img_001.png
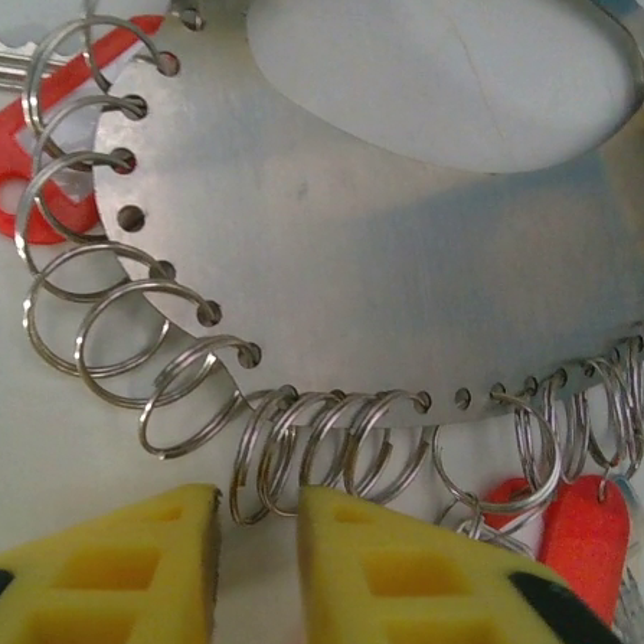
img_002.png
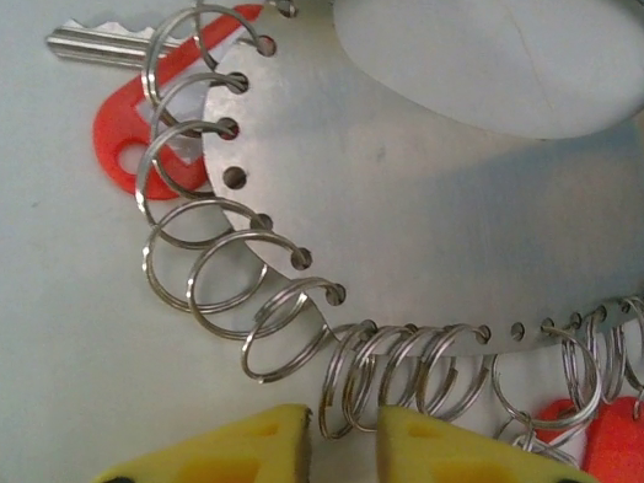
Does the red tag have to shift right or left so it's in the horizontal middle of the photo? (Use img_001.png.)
left

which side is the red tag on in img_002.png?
right

